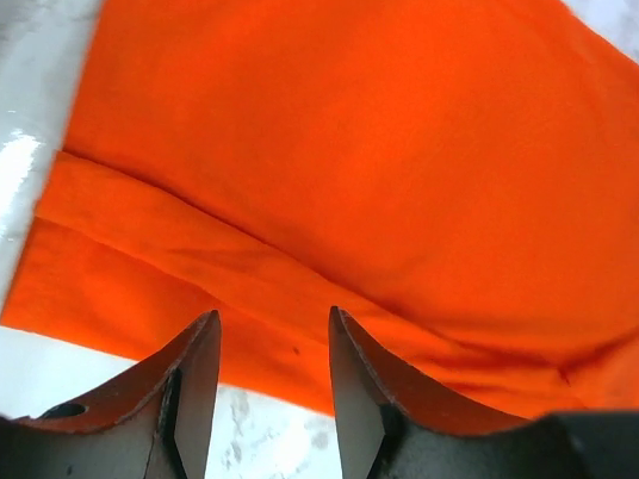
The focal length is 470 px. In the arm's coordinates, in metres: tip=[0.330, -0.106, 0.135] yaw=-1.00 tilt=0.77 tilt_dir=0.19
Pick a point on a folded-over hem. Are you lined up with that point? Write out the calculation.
Folded-over hem: pixel (247, 275)
Spot straight below the gripper: (203, 265)
Gap right in the picture ≈ 0.027 m
Gap up in the picture ≈ -0.009 m
Picture right, in the arm's axes = (cos(yaw), sin(yaw)) = (cos(-1.00), sin(-1.00)) = (0.540, -0.841)
Picture up, in the arm's axes = (-sin(yaw), cos(yaw)) = (0.841, 0.540)
Move = gap right * picture right + gap up * picture up = 0.027 * (0.540, -0.841) + (-0.009) * (0.841, 0.540) = (0.007, -0.028) m
New position = tip + move = (0.330, -0.106) + (0.007, -0.028) = (0.337, -0.134) m
Distance to move = sqrt(0.007^2 + (-0.028)^2) = 0.029 m
Lined up (within 0.02 m)? 0.029 >= 0.02, so no
